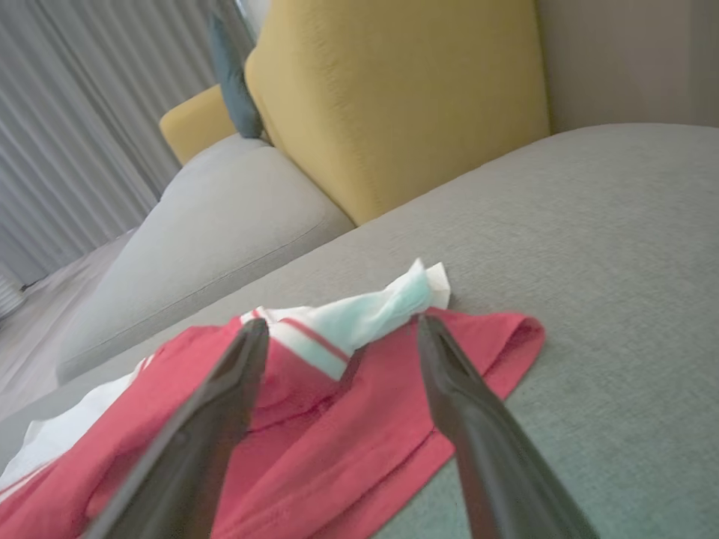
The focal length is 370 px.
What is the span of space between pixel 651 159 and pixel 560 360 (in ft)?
0.749

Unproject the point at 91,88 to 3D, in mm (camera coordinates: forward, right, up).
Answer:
(2938, -2170, 1473)

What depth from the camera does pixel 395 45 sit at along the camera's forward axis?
0.457 m

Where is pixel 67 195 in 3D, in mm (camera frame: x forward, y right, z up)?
(3141, -2588, 660)

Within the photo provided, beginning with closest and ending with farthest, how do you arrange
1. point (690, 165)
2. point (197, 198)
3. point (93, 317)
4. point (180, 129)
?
point (690, 165) < point (93, 317) < point (197, 198) < point (180, 129)

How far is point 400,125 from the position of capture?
19.50 inches

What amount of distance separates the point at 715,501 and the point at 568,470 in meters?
0.043

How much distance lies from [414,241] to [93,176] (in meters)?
3.784

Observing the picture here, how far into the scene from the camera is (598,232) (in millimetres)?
243

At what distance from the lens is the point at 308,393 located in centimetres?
17.8

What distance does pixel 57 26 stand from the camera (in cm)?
273.3

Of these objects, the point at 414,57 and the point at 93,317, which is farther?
the point at 93,317

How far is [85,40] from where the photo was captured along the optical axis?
2.815m

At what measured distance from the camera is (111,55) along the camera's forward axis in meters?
2.902

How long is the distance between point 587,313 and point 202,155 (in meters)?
2.390

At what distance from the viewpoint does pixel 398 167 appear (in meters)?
0.521

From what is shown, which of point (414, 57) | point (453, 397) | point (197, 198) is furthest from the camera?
point (197, 198)

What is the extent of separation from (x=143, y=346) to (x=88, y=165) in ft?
11.816

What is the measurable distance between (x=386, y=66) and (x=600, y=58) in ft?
0.849

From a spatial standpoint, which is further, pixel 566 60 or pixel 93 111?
pixel 93 111

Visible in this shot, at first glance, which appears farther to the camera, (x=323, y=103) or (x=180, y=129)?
(x=180, y=129)

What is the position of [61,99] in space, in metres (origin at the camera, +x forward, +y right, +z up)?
(2.894, -2.410, 1.385)

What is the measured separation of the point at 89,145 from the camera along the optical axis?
3.069m
